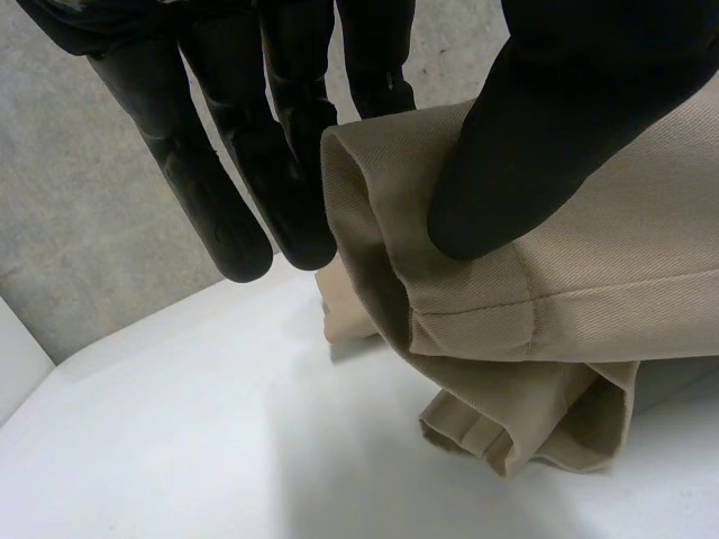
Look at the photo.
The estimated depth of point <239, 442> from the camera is 26.0 centimetres.
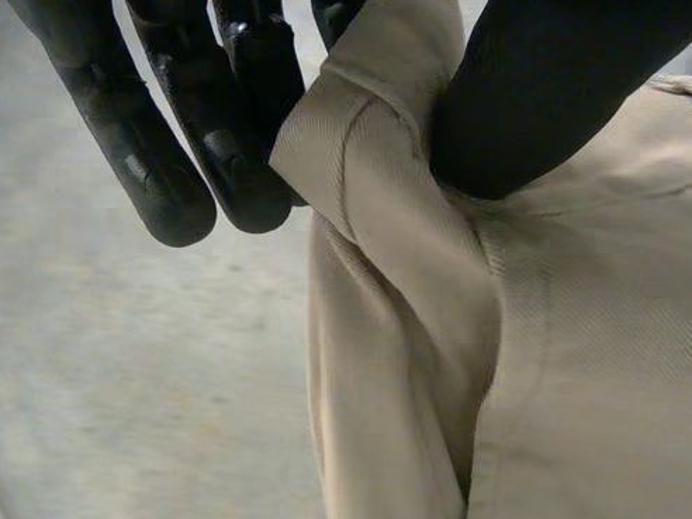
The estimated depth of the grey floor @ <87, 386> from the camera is 73.4 centimetres.
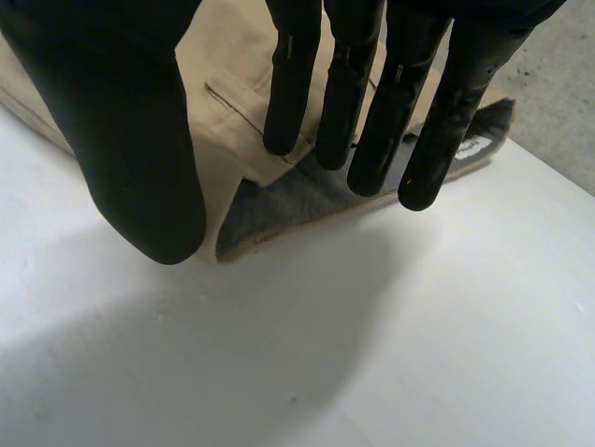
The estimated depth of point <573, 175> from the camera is 49.9 centimetres.
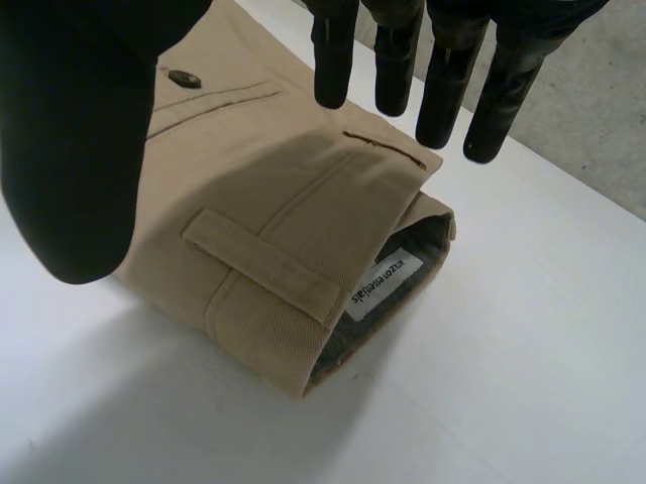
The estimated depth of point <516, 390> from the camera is 20.2 centimetres.
